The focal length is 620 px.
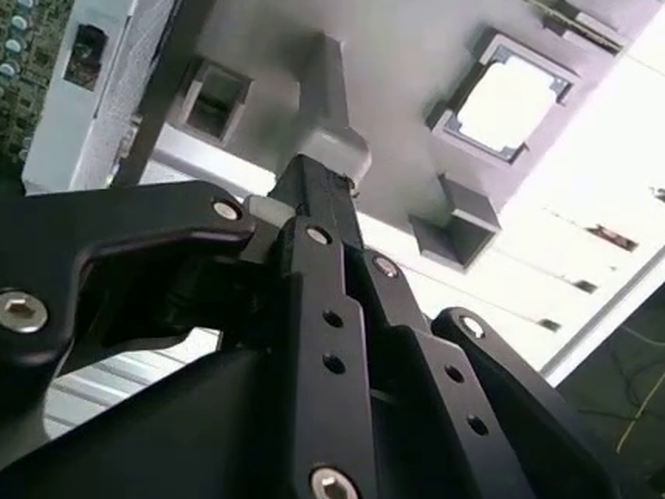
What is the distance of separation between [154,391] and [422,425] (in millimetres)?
37

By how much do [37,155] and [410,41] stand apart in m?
0.220

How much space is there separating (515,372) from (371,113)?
27.2cm

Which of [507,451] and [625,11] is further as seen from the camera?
[625,11]

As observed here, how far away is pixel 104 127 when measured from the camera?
0.221 meters

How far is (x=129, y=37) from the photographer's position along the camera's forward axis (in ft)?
0.612

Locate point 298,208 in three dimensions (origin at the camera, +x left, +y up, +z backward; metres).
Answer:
(0.008, 0.010, -0.141)

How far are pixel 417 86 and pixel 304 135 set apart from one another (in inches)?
5.91

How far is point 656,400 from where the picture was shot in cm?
171.4

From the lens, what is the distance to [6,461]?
6.3 cm

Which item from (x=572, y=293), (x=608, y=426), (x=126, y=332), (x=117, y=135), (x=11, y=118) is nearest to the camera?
(x=126, y=332)

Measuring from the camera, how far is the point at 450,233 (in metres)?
0.405

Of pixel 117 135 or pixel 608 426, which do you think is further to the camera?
pixel 608 426

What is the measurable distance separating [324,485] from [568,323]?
441 millimetres

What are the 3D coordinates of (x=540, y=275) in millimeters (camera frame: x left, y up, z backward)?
(-144, -17, -445)

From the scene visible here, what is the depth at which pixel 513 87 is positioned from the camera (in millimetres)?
344

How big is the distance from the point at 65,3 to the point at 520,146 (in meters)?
0.268

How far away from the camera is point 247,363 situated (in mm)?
88

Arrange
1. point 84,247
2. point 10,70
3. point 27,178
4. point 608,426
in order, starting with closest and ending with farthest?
point 84,247
point 27,178
point 10,70
point 608,426

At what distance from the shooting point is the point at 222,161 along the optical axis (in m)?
0.383

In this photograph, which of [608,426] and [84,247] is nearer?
[84,247]

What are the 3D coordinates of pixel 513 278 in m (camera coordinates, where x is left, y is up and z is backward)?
(-0.126, -0.020, -0.445)

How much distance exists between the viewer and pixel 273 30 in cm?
33.3
